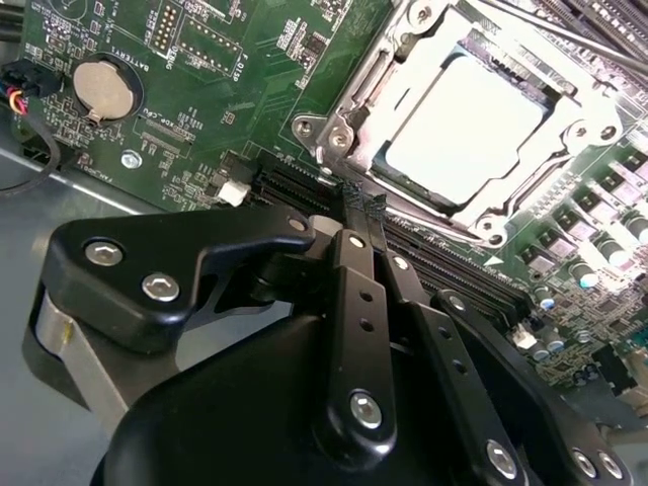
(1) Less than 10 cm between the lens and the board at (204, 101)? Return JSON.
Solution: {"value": false}
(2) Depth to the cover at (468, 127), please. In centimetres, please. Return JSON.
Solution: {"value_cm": 14}
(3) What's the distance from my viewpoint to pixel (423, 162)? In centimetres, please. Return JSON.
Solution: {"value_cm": 14}
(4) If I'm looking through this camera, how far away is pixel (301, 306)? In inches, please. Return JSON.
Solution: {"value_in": 4}
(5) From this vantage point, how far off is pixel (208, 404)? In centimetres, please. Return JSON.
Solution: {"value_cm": 6}
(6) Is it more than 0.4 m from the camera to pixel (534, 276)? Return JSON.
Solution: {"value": false}
